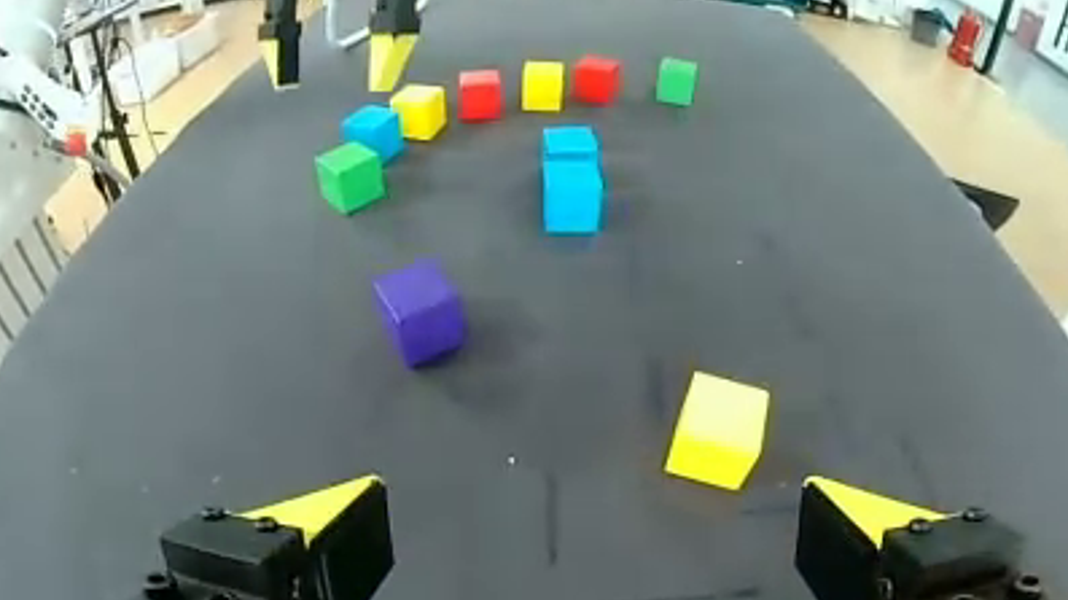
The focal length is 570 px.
<question>Consider two claims. First: the purple cube @ (415, 294) is farther from the lens than the blue cube @ (372, 125). Second: the blue cube @ (372, 125) is farther from the lens than the purple cube @ (415, 294). Which one is correct, the first claim or the second claim?</question>
<answer>the second claim</answer>
<question>Hauling the yellow cube @ (719, 429) over to the green cube @ (348, 173), which side of the yellow cube @ (719, 429) is the leading side, left or right?</question>
<answer>left</answer>
<question>Which way should the blue cube @ (372, 125) be pushed to move it toward the nearest side edge of the photo, right or left?</question>
<answer>left</answer>
<question>Suppose the image is rotated so its left edge becomes the top edge. Would the yellow cube @ (719, 429) be above or below the green cube @ (348, 173)?</question>
<answer>below</answer>
<question>Within the frame, could more equal-width items be lined up side by side to the left of the blue cube @ (372, 125) than to its right?</question>
<answer>no</answer>
